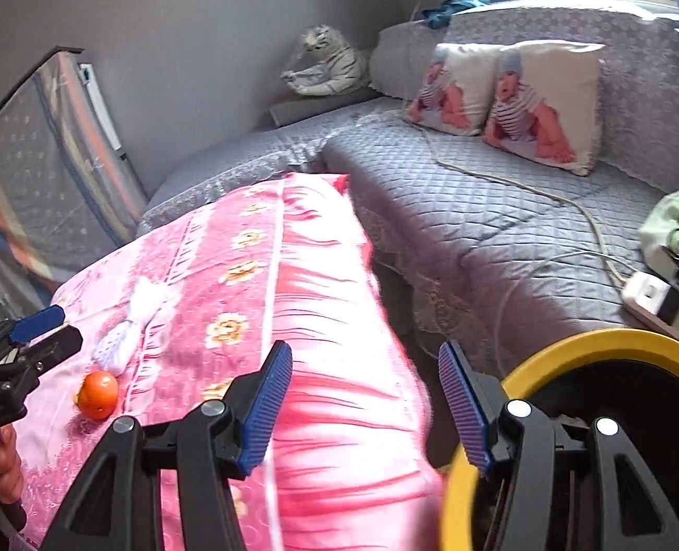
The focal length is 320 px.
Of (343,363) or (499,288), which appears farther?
(499,288)

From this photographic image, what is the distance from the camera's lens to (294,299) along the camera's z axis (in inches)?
12.76

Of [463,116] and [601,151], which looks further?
[463,116]

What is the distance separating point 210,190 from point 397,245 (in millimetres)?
951

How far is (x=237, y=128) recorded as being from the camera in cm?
202.9

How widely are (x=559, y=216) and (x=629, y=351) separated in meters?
0.395

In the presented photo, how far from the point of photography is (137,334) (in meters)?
0.329

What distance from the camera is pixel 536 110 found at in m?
0.638

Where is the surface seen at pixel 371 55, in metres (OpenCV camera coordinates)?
(0.187, -1.493, 1.795)

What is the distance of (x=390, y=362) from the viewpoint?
317 millimetres

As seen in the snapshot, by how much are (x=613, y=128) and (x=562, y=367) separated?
791 millimetres

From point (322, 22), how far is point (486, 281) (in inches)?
87.63

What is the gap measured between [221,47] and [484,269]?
7.257 ft

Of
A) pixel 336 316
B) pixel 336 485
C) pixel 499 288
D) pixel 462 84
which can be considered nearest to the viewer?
pixel 336 485

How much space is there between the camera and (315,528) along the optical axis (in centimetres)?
14.9

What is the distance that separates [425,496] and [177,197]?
4.754 ft

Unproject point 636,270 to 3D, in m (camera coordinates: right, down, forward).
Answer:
(0.438, -0.002, 0.323)

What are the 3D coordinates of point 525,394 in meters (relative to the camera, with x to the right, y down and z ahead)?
(0.137, 0.092, 0.199)

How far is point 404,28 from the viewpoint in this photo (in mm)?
1435

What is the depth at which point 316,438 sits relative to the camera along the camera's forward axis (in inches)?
8.00

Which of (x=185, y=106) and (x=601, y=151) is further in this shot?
(x=185, y=106)

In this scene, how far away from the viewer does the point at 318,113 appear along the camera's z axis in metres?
1.822

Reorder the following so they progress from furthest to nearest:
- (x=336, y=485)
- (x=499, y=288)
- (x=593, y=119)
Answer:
(x=593, y=119) → (x=499, y=288) → (x=336, y=485)
